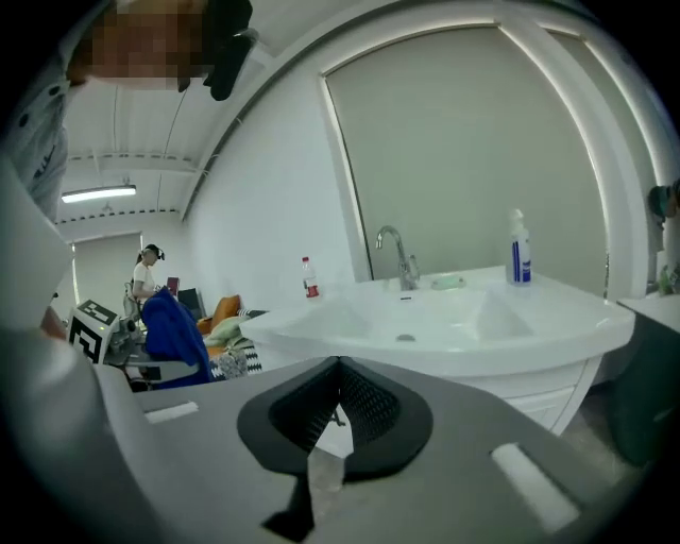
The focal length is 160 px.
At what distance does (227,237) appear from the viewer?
59.45 inches

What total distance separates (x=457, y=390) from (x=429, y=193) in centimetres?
91.2

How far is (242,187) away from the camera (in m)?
1.253

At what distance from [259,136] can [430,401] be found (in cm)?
178.5

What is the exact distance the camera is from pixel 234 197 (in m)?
1.355

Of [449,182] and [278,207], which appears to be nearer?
[449,182]

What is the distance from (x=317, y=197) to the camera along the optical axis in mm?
849

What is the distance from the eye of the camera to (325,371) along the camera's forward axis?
0.086m

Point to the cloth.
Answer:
(176, 334)

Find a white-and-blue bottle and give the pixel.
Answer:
(516, 245)

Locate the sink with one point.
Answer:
(458, 318)

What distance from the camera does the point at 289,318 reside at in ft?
1.728

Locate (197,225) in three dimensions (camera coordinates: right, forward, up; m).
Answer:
(-2.461, 2.169, 0.857)

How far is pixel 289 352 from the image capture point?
43.3cm

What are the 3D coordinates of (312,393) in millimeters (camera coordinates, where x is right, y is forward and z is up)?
(-14, 72, -62)

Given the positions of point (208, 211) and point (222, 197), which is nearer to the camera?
point (222, 197)

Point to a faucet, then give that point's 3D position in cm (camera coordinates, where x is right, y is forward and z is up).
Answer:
(404, 270), at (25.2, 60.2, 1.9)

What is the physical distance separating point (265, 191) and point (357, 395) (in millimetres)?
1360

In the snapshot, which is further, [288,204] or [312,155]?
[288,204]

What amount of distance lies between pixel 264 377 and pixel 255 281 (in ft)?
4.673

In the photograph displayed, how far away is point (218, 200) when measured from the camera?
62.33 inches
